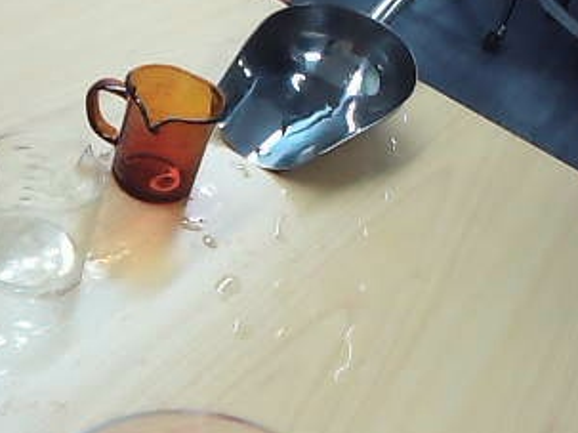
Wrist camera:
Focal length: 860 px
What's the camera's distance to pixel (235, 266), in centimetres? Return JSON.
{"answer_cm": 48.8}
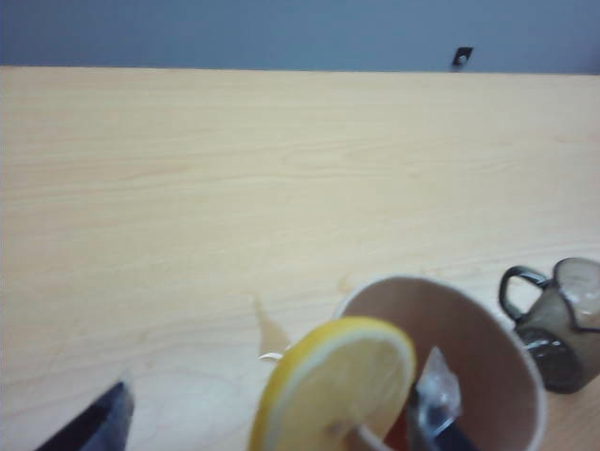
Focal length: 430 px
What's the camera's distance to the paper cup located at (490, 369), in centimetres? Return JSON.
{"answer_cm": 16.2}
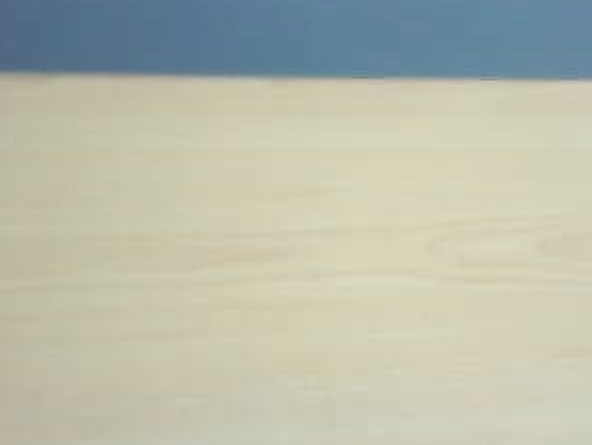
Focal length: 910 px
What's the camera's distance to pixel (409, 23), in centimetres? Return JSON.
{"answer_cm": 150.8}
